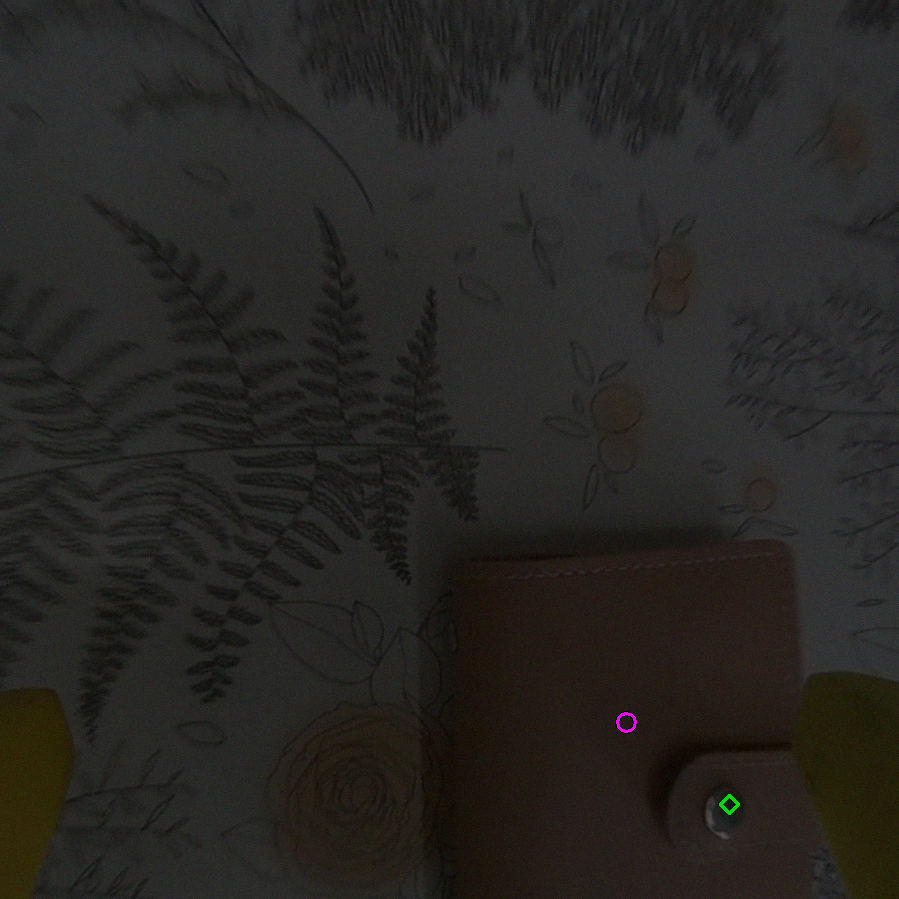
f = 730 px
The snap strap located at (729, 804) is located 8.7 centimetres from the end effector's fingertips.
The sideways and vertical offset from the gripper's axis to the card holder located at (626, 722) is 4.0 centimetres right and 4.0 centimetres down.
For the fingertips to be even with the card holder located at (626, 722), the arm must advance 3.7 centimetres.
